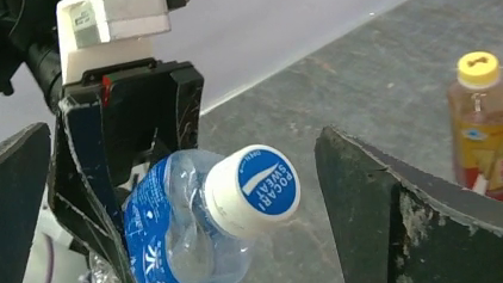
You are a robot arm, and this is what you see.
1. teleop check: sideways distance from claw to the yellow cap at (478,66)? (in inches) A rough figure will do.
10 right
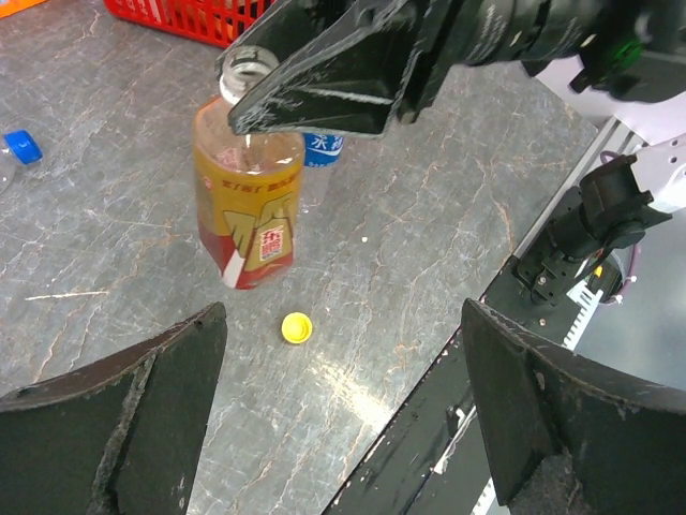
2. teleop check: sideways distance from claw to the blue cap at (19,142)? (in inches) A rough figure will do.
12 left
